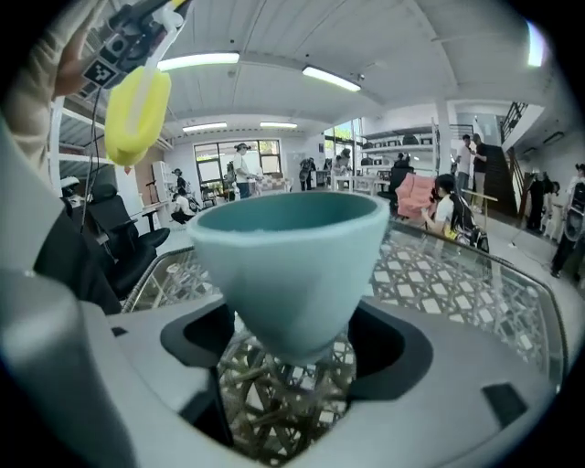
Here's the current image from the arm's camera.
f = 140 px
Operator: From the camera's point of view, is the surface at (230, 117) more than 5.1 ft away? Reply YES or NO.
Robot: YES.
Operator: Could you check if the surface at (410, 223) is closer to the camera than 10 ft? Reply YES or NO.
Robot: YES.
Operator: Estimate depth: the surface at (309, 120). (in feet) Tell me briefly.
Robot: The surface at (309, 120) has a depth from the camera of 12.7 ft.
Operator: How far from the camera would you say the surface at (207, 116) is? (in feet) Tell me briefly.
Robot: From the viewpoint of this photo, the surface at (207, 116) is 8.6 ft away.
